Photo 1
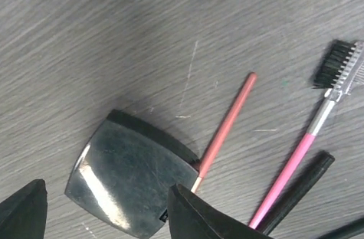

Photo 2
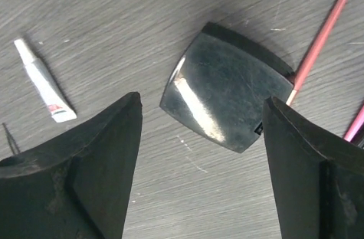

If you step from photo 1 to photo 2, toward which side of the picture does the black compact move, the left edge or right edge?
right edge
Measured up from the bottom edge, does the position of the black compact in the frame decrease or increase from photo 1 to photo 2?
increase
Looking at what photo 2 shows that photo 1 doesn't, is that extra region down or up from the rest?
down
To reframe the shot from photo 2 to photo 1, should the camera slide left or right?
right
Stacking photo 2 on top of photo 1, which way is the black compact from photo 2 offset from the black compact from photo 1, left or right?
right
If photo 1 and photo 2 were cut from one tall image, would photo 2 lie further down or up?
down
